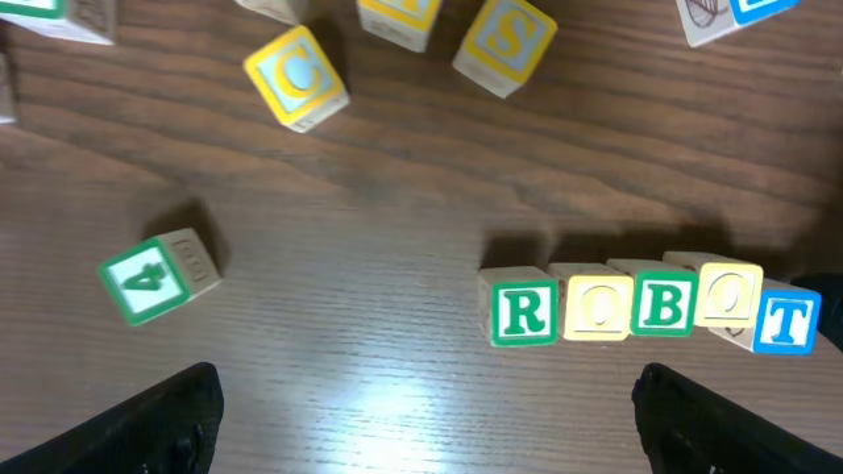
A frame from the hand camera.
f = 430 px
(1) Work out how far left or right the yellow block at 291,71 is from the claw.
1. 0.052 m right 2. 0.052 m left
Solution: 2
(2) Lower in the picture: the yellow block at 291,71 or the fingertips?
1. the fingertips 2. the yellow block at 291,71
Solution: 1
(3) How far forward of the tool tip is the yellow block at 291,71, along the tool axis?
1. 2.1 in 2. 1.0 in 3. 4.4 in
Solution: 3
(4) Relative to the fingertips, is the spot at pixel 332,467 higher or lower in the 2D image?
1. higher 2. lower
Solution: 2
